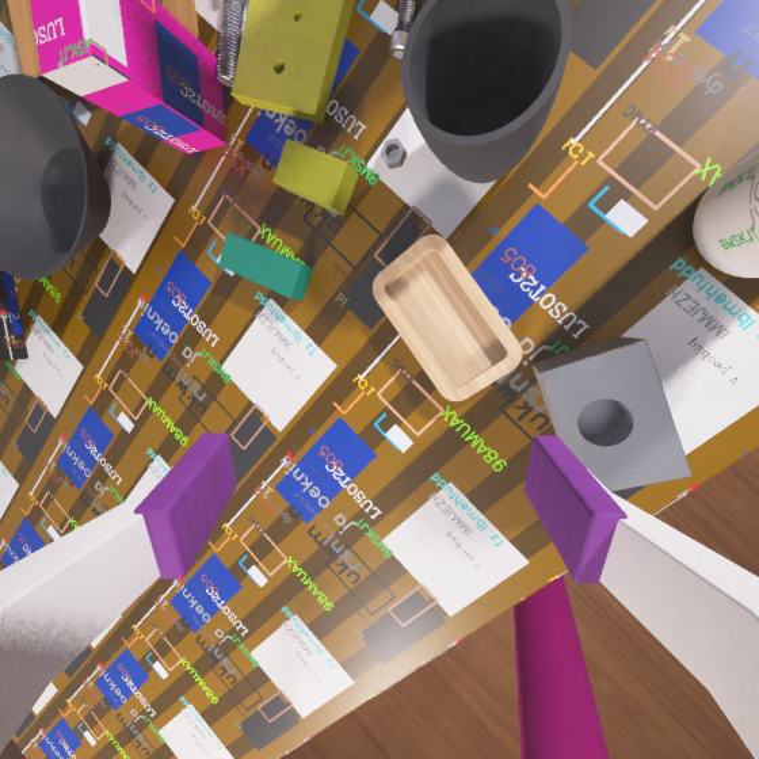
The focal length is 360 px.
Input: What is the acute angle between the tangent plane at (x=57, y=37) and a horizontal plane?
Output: approx. 0 degrees
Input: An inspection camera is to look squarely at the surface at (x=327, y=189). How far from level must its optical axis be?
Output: approx. 89 degrees
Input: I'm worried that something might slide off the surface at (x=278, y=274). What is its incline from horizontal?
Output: approx. 0 degrees
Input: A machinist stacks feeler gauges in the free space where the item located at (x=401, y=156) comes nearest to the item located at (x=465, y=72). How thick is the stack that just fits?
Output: approx. 2cm
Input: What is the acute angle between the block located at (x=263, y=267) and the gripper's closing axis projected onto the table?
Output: approx. 23 degrees
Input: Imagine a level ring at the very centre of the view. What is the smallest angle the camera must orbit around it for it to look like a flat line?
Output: approx. 70 degrees
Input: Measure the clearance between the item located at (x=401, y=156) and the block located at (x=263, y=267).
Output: approx. 7cm
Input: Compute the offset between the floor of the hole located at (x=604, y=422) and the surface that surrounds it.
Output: approx. 2cm
